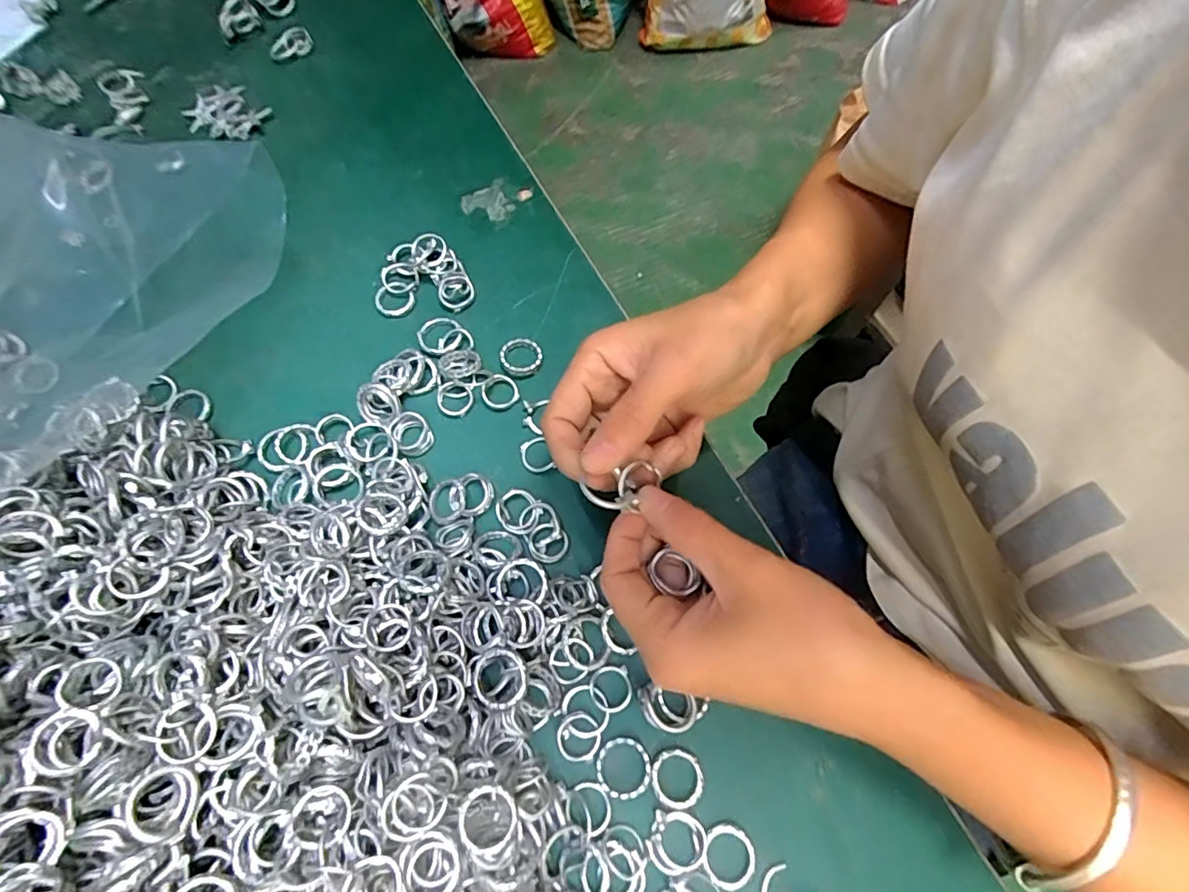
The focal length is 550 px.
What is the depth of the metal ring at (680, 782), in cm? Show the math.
Opposite edges: (676, 747), (676, 809)
Real size ≈ 2.7 cm
Size in the image = 809 − 747 = 62 px
Distance from the camera = focal length × real size / size in the image = 550 × 2.7 / 62 = 24.0 cm
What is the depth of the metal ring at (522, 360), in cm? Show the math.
Opposite edges: (499, 357), (543, 357)
Real size ≈ 2.5 cm
Size in the image = 543 − 499 = 44 px
Distance from the camera = focal length × real size / size in the image = 550 × 2.5 / 44 = 31.2 cm
